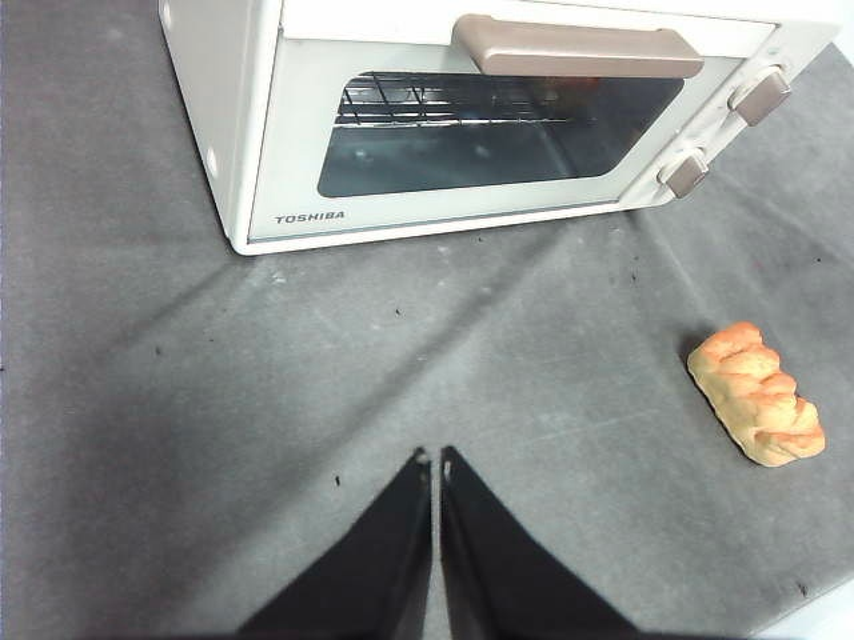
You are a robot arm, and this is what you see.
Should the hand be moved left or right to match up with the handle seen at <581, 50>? right
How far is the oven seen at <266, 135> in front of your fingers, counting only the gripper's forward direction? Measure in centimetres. 17 centimetres
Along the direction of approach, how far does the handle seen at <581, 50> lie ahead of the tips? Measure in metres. 0.18 metres
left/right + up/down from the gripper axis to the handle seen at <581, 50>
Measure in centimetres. right: 6 centimetres / up: 9 centimetres
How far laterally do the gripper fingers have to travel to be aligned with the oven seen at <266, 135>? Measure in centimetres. left: 8 centimetres
